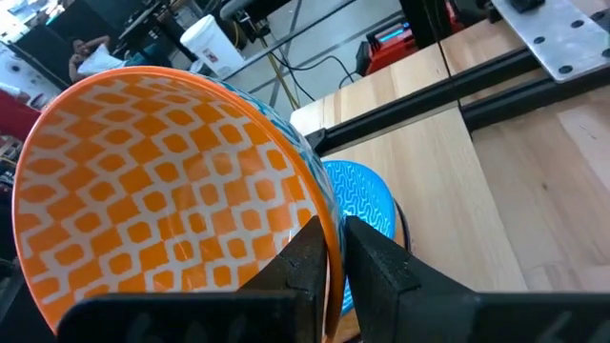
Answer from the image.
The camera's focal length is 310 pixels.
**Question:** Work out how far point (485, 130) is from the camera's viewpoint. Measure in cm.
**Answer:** As far as I can tell, point (485, 130) is 30.2 centimeters from the camera.

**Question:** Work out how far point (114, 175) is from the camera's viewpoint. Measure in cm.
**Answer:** As far as I can tell, point (114, 175) is 14.1 centimeters from the camera.

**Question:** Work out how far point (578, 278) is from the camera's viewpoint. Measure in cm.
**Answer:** As far as I can tell, point (578, 278) is 19.8 centimeters from the camera.

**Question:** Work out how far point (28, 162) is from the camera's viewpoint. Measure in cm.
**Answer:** As far as I can tell, point (28, 162) is 12.3 centimeters from the camera.

